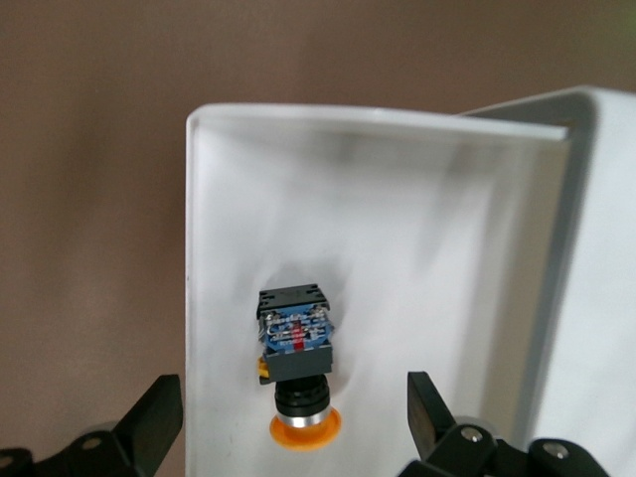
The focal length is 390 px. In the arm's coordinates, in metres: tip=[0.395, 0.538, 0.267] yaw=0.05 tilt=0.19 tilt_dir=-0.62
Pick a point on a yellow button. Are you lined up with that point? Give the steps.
Yellow button: at (296, 349)
Where the gripper would land: (290, 356)
Offset right in the picture ≈ 0.003 m
Offset up in the picture ≈ 0.003 m
Picture right, in the arm's axes = (cos(yaw), sin(yaw)) = (cos(0.05), sin(0.05)) = (0.999, 0.050)
Picture up, in the arm's axes = (-sin(yaw), cos(yaw)) = (-0.050, 0.999)
Move = offset right · picture right + offset up · picture up = 0.003 · (0.999, 0.050) + 0.003 · (-0.050, 0.999) = (0.003, 0.003) m
Target = tip + move = (0.395, 0.538) + (0.003, 0.003) = (0.398, 0.541) m
Distance to move = √(0.003² + 0.003²) = 0.004 m
Lined up (within 0.02 m)? 0.004 < 0.02, so yes
